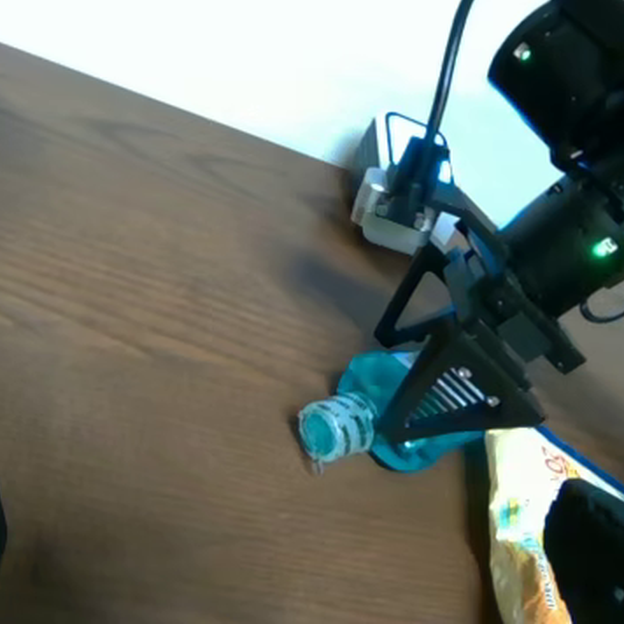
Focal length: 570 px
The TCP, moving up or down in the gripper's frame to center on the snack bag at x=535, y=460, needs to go 14.6 centimeters down.
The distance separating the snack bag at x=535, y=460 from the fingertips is 27.8 centimeters.
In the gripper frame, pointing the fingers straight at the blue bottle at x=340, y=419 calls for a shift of 3.7 centimeters to the right and 11.2 centimeters down.
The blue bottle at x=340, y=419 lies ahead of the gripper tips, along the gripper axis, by 17.5 centimeters.
